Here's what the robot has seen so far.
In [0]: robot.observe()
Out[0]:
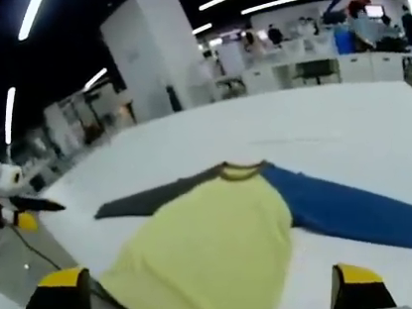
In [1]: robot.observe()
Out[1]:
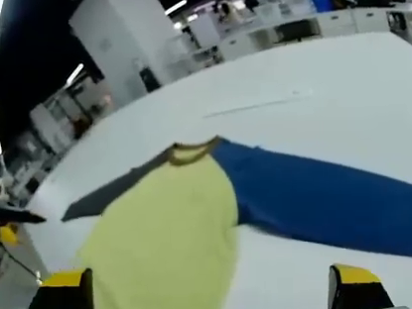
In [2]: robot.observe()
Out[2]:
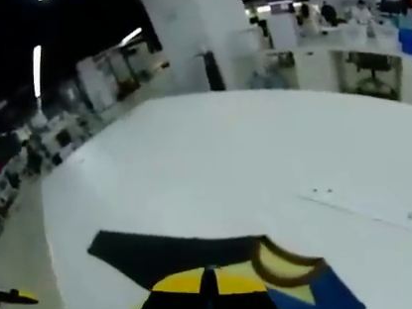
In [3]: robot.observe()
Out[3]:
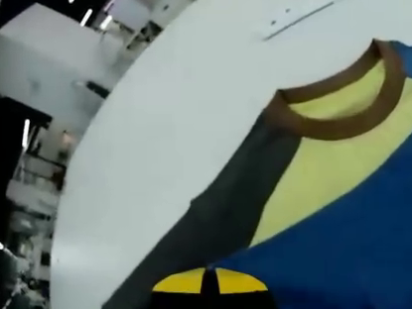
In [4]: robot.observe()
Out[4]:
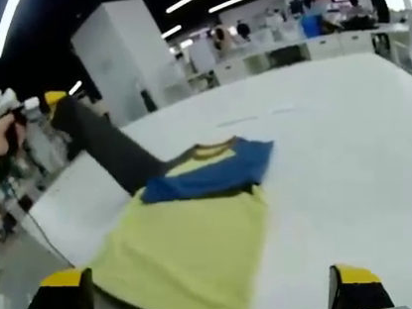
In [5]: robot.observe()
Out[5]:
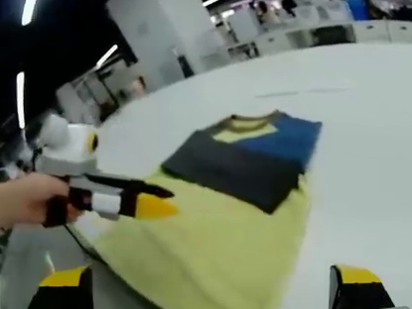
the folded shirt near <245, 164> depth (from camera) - 0.36 m
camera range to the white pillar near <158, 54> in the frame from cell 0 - 2.81 m
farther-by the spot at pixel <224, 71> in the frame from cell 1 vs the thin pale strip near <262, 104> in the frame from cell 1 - 0.46 m
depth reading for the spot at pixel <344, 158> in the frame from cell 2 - 0.46 m
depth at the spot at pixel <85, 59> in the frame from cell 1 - 3.03 m
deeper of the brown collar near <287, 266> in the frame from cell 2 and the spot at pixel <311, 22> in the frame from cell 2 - the spot at pixel <311, 22> in the frame from cell 2
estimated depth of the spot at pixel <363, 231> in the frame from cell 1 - 0.17 m
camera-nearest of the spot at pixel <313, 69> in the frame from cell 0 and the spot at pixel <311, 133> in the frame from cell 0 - the spot at pixel <311, 133> in the frame from cell 0
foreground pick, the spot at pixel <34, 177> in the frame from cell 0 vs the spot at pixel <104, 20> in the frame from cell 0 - the spot at pixel <104, 20> in the frame from cell 0
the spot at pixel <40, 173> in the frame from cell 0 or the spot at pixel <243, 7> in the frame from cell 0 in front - the spot at pixel <40, 173> in the frame from cell 0
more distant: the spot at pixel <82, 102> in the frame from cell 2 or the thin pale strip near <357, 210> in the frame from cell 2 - the spot at pixel <82, 102> in the frame from cell 2
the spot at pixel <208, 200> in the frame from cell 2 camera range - 0.51 m
